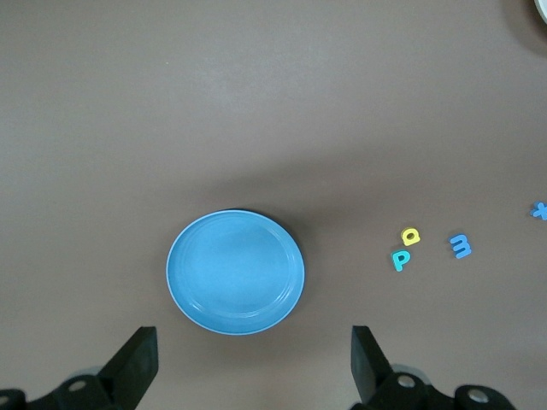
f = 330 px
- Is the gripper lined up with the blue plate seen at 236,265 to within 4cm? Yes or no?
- No
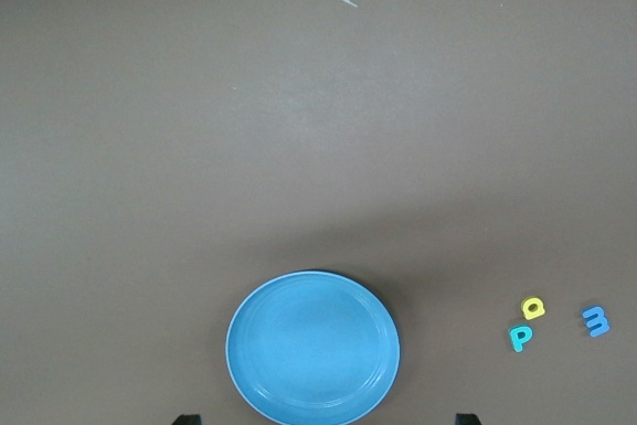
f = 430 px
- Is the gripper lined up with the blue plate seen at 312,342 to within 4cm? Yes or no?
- No
